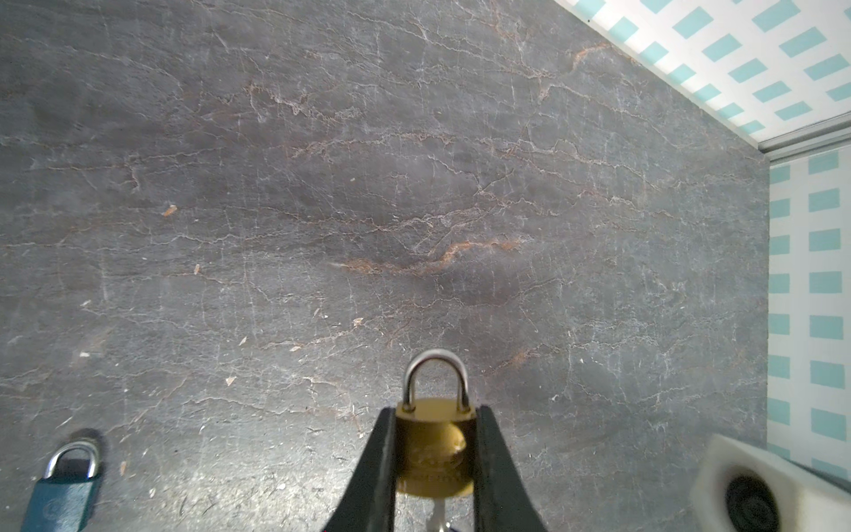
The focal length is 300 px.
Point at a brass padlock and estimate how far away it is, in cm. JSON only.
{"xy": [435, 422], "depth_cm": 8.1}
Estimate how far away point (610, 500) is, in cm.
30.0
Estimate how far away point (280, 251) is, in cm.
21.6
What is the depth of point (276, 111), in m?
0.22
